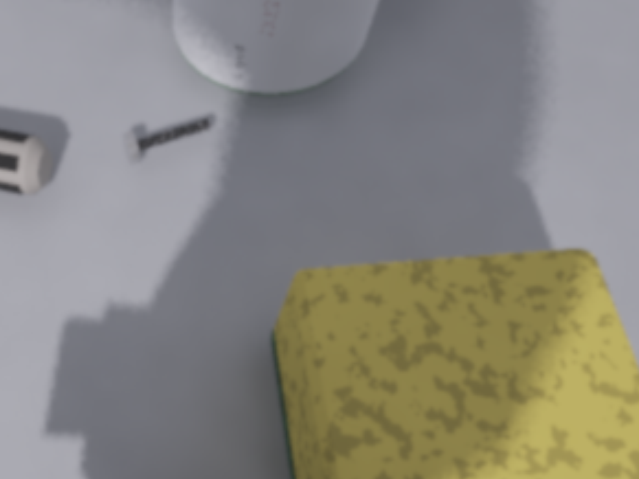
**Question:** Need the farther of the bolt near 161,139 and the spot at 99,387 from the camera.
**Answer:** Of the bolt near 161,139 and the spot at 99,387, the more remote from the camera is the bolt near 161,139.

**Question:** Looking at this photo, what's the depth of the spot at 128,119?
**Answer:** The spot at 128,119 appears at a camera distance of 0.190 m.

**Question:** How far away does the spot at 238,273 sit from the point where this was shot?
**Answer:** In this image, the depth of the spot at 238,273 is roughly 0.169 m.

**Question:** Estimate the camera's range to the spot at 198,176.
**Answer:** From the lens, the spot at 198,176 is about 0.184 m away.

